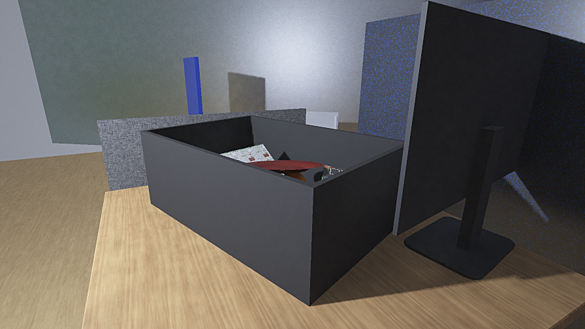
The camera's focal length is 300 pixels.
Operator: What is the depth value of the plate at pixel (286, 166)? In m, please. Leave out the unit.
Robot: 0.807
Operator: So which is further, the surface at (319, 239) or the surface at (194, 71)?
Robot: surface at (194, 71)
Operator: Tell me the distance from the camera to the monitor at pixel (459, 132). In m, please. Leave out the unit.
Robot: 0.544
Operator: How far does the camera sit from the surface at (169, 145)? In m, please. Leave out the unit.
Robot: 0.728
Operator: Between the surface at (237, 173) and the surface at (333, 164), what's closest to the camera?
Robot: surface at (237, 173)
